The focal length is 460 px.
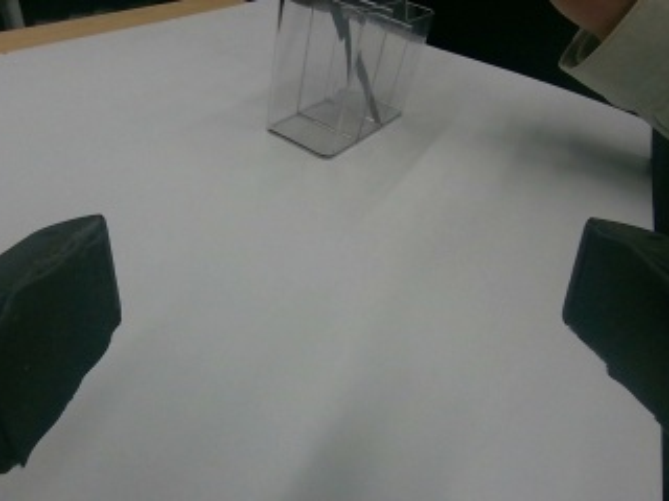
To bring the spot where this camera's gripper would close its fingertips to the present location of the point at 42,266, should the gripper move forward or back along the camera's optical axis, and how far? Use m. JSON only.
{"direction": "back", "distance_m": 0.044}

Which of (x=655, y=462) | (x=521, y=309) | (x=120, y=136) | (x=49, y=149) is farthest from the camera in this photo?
(x=120, y=136)

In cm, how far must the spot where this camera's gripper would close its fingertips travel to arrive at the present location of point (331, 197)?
18.6

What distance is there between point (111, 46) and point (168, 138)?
0.577ft

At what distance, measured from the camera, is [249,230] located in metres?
0.253

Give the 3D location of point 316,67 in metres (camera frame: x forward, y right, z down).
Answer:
(0.305, -0.012, -0.123)

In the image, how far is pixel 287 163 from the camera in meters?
0.312

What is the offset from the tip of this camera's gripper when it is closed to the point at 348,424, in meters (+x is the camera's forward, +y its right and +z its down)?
(0.071, 0.006, 0.073)

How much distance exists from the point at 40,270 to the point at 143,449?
0.380ft

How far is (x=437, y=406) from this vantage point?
19.2cm

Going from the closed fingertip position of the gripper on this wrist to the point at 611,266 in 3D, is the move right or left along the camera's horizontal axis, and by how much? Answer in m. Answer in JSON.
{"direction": "right", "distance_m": 0.047}

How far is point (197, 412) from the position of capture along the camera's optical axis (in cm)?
17.0

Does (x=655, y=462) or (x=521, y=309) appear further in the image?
(x=521, y=309)

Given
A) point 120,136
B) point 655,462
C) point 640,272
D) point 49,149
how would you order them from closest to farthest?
point 640,272, point 655,462, point 49,149, point 120,136

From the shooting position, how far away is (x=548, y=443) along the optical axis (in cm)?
18.9

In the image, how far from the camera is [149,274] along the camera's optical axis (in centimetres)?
21.6

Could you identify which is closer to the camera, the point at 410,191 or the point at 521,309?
the point at 521,309

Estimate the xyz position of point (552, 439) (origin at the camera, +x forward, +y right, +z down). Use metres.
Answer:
(0.192, 0.090, 0.078)

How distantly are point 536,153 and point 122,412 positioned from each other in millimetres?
374

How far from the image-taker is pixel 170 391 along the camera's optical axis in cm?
17.3

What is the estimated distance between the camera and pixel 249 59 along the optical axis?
442 millimetres

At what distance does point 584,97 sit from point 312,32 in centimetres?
40.7

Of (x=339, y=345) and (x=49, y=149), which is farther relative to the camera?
(x=49, y=149)

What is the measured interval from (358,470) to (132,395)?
0.293 ft

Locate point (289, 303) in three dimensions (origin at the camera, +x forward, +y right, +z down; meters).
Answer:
(0.219, -0.022, 0.026)

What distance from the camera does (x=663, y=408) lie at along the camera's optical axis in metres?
0.070

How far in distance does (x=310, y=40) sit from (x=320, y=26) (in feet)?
0.037
